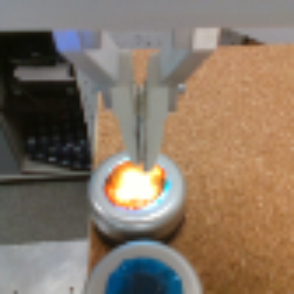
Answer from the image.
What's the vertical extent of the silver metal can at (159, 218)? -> Approximately 3.8 cm
